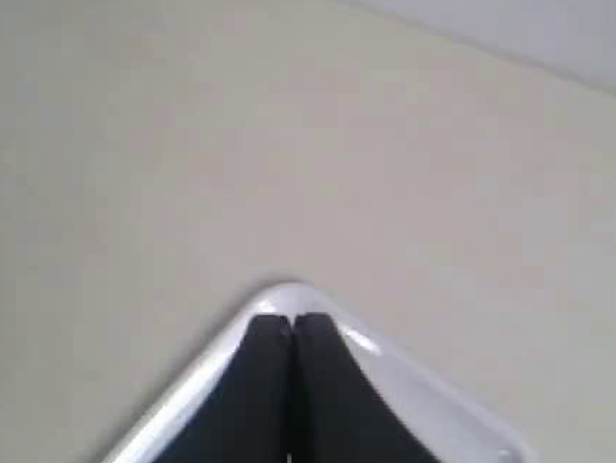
Between the point at column 447, row 19 and the point at column 94, row 82, how far is it? [millimetres] Format: JSON
=> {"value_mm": 317}
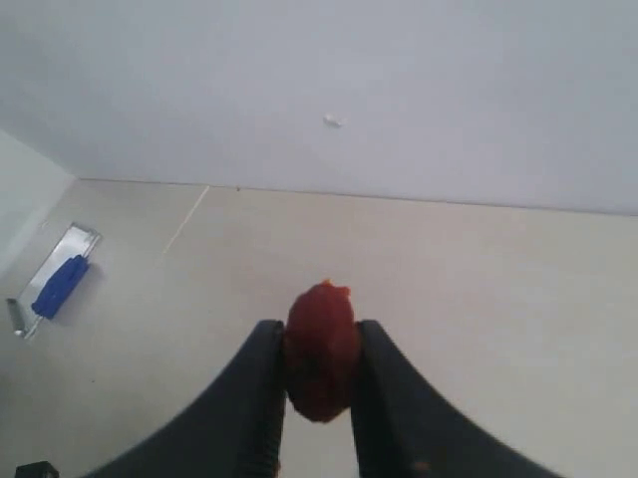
Between the point at column 477, row 196 and the point at column 183, row 435, how far is it? [millimetres] Format: JSON
=> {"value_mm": 392}
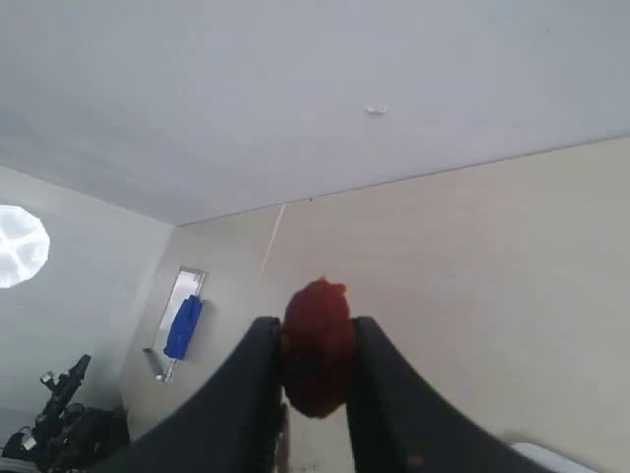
Between the point at column 370, row 401 and the point at column 118, row 58, how far is it? [millimetres] Format: JSON
=> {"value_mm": 493}
